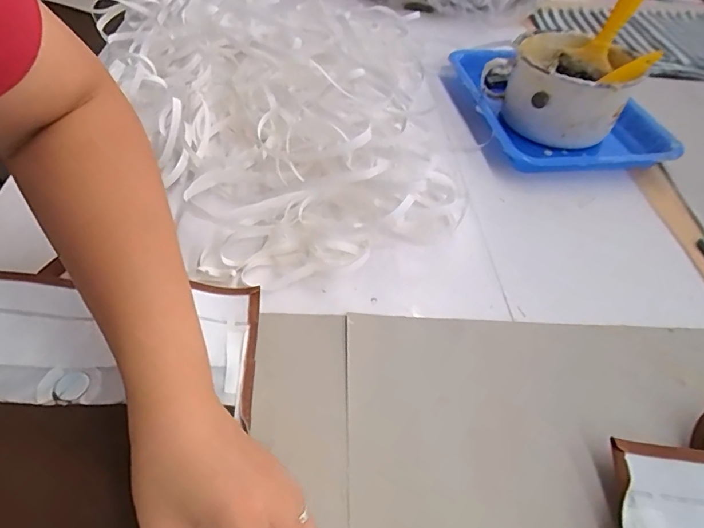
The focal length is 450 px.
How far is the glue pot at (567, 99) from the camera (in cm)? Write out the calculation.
Edge pixels: (492, 58), (603, 140)
Physical size ≈ 16.2 cm
Size in the image = sqrt((603 - 492)^2 + (140 - 58)^2) = 138 px
Distance from the camera = focal length * physical size / size in the image = 450 * 16.2 / 138 = 52.8 cm
